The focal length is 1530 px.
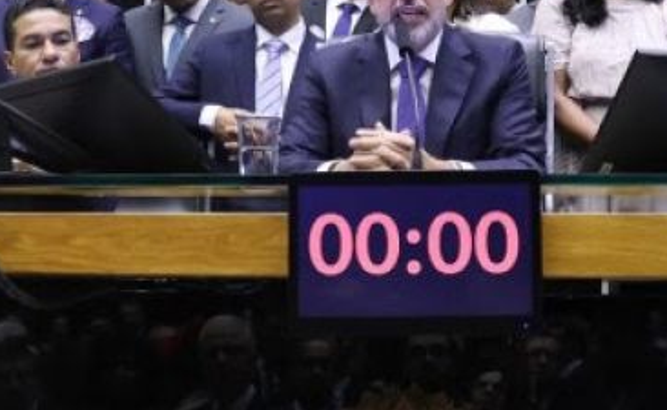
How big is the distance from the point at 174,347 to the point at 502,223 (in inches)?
17.7

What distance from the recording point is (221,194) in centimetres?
175

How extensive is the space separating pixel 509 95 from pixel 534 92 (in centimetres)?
31

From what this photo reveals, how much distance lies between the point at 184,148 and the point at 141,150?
0.08 m

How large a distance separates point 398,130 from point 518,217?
94 cm

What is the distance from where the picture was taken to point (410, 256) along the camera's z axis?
5.50ft

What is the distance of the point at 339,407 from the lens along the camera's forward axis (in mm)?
1811

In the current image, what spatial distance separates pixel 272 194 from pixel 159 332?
0.82 ft

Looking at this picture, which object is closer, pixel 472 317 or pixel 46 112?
pixel 472 317

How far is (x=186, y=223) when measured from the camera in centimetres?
177

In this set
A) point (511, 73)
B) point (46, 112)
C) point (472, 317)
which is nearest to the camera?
point (472, 317)

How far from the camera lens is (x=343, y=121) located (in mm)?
2603

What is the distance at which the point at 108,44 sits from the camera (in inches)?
159

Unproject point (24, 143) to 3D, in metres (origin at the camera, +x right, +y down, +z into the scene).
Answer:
(-0.42, -0.08, 2.10)

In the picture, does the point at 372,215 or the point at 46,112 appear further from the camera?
the point at 46,112

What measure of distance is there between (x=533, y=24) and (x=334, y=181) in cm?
213

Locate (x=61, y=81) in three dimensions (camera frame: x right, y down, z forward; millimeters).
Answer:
(-355, -162, 2017)

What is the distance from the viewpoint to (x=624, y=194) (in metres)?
1.68

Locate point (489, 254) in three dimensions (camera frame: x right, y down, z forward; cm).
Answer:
(17, 5, 167)

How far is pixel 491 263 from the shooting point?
65.8 inches

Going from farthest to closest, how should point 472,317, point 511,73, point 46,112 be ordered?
point 511,73, point 46,112, point 472,317

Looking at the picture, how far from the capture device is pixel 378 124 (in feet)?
7.89

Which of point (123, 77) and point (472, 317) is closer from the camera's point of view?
point (472, 317)
